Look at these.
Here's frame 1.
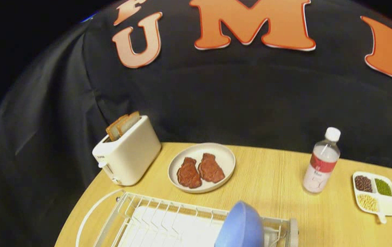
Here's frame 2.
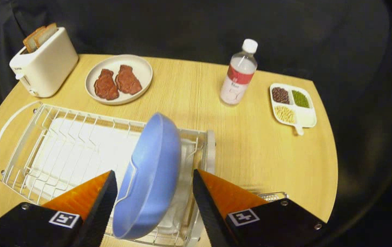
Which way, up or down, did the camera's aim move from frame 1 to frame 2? Down
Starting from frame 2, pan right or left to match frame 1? Left
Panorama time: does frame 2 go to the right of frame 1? Yes
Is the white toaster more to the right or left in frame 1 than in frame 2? Right
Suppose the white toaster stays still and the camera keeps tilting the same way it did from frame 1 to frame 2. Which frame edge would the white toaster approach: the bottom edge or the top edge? The top edge
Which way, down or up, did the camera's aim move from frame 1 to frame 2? Down
